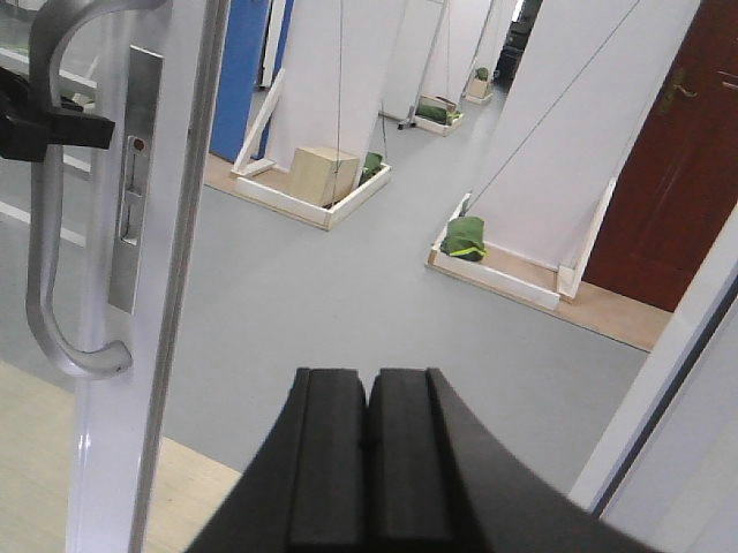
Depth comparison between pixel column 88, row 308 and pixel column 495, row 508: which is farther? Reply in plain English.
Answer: Pixel column 88, row 308 is the more distant one.
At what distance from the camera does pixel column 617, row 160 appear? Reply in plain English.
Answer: Depth: 111.0 inches.
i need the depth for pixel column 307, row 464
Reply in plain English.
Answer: Depth: 3.3 inches.
